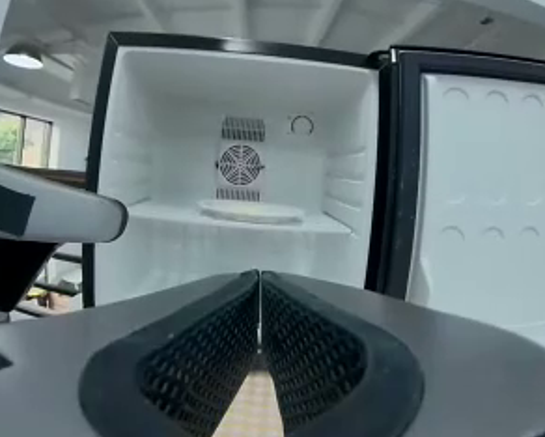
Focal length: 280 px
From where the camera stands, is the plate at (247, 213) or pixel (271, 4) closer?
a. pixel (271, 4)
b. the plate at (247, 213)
b

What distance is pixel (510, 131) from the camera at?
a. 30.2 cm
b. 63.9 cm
a

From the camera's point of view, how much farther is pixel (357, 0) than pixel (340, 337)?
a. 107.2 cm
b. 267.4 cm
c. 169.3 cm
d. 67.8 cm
b

